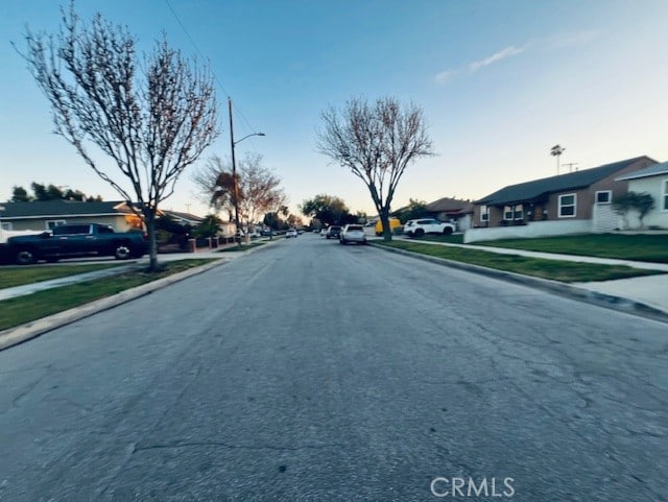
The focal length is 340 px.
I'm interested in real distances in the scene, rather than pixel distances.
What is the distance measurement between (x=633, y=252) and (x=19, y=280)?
2152cm

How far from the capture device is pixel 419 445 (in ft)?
8.10

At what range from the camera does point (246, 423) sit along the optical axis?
111 inches

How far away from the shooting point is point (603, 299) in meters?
6.68

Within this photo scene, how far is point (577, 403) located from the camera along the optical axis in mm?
2977

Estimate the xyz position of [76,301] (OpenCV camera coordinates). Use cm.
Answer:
(-575, 112, 769)

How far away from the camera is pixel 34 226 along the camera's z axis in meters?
34.3

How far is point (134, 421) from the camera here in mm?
2922

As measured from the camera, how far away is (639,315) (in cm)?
570

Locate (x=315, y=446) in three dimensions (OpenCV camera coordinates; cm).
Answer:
(-13, 142, 250)

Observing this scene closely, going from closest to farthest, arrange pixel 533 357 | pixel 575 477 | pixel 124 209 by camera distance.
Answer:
pixel 575 477, pixel 533 357, pixel 124 209

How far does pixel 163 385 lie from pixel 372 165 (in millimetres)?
27721

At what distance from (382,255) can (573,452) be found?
663 inches

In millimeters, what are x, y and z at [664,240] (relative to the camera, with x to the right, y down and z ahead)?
(15395, -486, 16031)

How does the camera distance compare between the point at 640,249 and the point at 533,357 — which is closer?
the point at 533,357

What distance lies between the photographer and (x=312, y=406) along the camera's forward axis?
3045 mm

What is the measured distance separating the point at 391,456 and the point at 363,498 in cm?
43

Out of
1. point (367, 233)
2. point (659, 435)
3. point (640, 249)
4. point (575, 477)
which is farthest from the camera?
point (367, 233)

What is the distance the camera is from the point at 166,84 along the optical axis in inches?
471

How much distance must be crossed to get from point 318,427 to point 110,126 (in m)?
12.7

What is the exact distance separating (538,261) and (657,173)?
14.4 meters

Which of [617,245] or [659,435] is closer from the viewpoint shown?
[659,435]

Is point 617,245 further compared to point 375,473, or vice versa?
point 617,245
